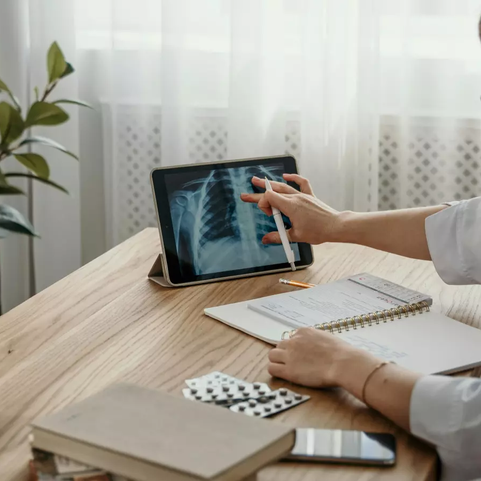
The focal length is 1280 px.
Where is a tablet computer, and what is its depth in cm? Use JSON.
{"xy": [220, 221], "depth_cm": 196.4}
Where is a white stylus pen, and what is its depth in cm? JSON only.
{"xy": [281, 230], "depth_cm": 198.1}
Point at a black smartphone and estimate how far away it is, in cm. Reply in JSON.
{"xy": [343, 447], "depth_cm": 138.9}
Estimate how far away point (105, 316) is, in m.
1.809
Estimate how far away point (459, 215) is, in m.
1.854
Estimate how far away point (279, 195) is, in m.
1.974
